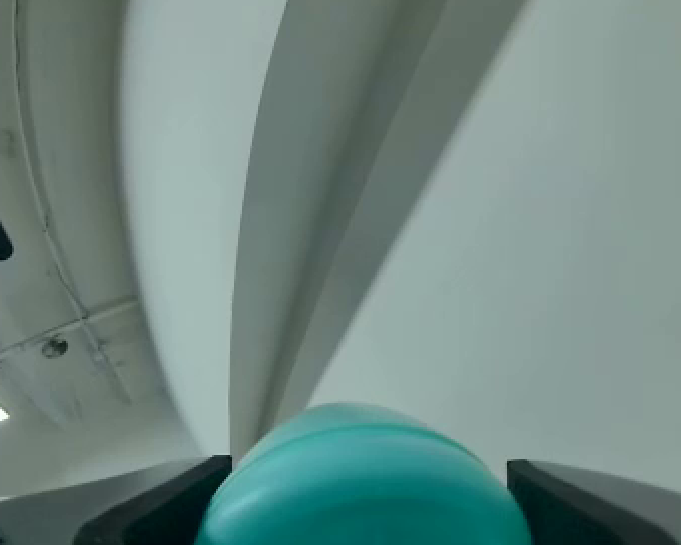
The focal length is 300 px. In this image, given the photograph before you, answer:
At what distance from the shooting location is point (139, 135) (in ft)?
2.78

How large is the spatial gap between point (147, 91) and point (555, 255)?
0.97 m

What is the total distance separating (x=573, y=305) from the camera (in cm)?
26.3

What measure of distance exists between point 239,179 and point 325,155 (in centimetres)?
12.6

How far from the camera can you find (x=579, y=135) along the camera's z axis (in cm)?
22.7

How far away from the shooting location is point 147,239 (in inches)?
42.65

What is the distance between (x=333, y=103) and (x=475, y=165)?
0.19 metres

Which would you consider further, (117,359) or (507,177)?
(117,359)

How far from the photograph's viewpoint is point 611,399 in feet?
0.79

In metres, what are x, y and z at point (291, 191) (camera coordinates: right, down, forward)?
(-0.071, -0.117, 0.436)

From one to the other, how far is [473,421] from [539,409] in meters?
0.11

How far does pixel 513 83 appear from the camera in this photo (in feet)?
0.85

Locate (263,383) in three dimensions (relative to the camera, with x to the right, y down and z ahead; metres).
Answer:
(-0.233, 0.325, 0.847)

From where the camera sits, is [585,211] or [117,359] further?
[117,359]

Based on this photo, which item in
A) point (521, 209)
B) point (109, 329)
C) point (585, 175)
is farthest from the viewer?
point (109, 329)

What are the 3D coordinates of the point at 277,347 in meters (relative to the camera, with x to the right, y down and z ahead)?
(-0.165, 0.191, 0.759)

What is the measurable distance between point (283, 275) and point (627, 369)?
536 mm

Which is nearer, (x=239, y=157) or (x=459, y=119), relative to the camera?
(x=459, y=119)

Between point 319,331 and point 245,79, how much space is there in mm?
458

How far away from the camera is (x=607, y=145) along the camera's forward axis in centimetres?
21.1

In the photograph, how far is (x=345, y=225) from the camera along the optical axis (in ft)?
1.59

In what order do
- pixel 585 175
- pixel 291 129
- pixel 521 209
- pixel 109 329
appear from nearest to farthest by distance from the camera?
1. pixel 585 175
2. pixel 521 209
3. pixel 291 129
4. pixel 109 329

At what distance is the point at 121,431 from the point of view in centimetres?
260.0
